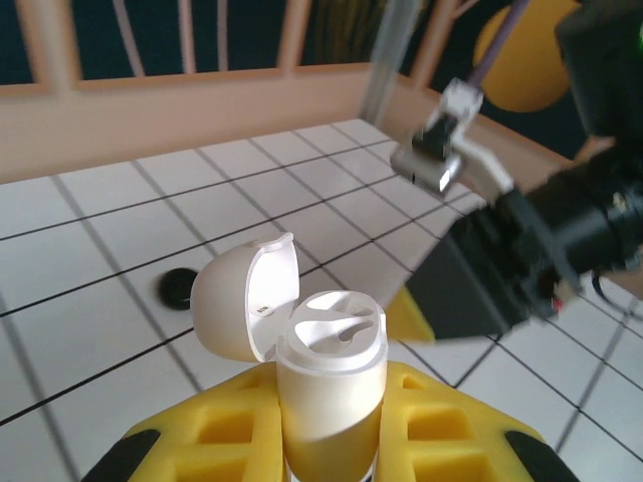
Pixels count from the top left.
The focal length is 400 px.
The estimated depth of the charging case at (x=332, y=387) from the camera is 0.065 m.
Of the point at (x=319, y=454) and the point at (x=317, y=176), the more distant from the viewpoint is the point at (x=317, y=176).
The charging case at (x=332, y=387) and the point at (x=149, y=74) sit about 0.565 m from each other.
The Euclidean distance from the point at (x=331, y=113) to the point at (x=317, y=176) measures 0.246 m.
